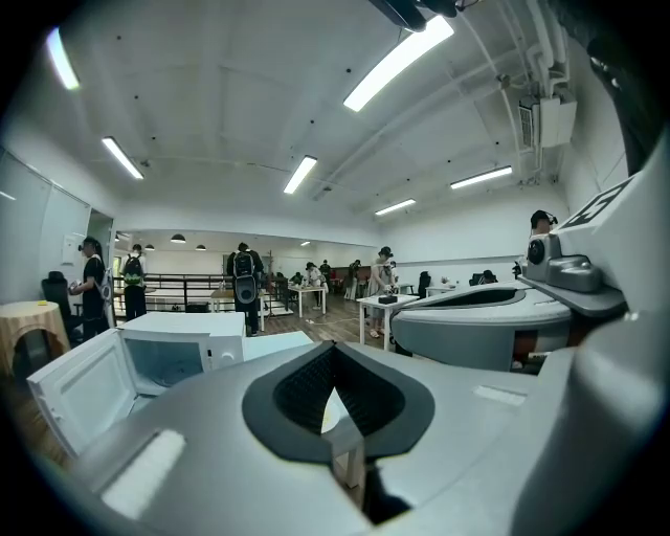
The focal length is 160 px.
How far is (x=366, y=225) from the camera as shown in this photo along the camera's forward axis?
560.6cm

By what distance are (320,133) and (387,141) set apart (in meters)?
1.186

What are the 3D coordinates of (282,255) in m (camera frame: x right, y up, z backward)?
(-1.972, 0.348, -5.842)

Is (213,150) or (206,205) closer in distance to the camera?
(213,150)

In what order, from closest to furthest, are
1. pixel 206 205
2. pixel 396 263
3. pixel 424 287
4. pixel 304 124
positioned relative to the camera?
pixel 304 124, pixel 206 205, pixel 424 287, pixel 396 263

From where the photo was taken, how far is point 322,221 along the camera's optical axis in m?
4.694

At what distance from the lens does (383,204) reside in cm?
470.4

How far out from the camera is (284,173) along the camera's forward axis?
11.208 feet

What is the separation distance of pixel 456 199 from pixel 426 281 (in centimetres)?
254.6

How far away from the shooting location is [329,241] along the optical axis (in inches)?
190.15

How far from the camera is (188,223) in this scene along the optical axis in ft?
9.258

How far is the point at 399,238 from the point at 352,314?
3134 mm

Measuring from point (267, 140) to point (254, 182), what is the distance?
147.3 centimetres

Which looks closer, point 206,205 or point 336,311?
point 206,205

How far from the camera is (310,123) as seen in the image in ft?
6.807

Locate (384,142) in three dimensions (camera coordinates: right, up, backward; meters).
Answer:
(0.899, 2.170, -2.324)

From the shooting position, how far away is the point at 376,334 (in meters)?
2.723
